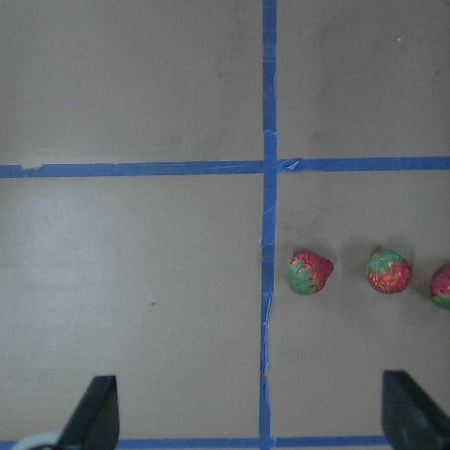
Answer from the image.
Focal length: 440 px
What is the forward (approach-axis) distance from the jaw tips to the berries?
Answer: 16.1 cm
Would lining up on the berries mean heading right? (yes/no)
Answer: yes
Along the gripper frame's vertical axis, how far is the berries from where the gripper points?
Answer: up 0.7 cm
